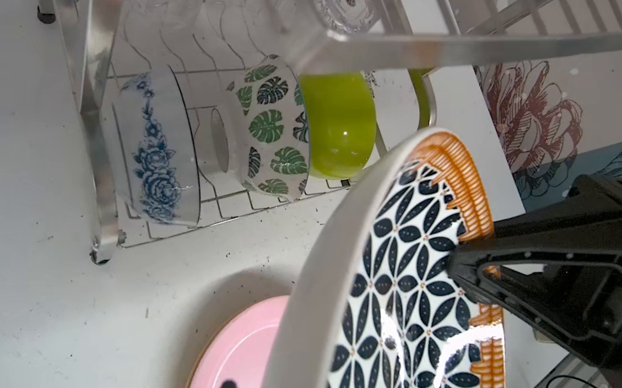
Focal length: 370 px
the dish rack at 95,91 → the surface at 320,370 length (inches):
7.1
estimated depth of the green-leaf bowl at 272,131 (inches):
11.0
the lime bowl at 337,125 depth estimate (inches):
13.0
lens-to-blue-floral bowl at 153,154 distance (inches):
8.7
